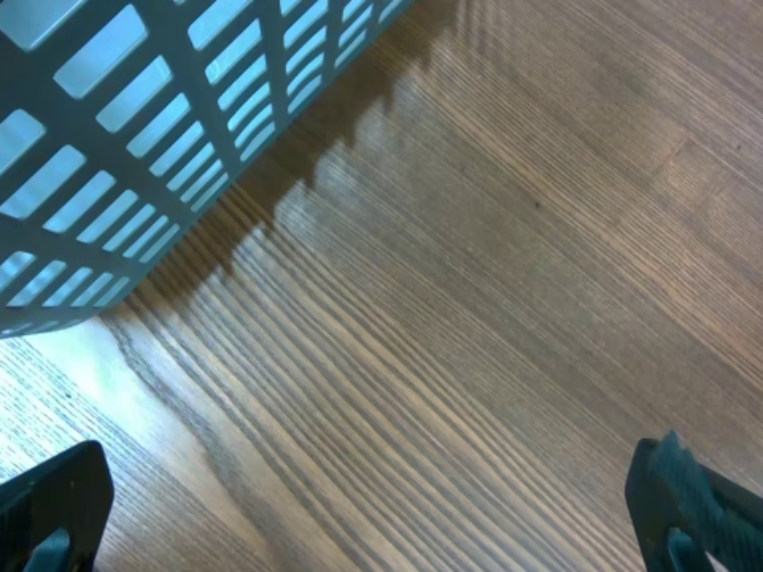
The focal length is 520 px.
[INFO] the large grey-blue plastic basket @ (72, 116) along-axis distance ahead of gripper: 6.9 centimetres
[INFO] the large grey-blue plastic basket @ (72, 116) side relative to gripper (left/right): left
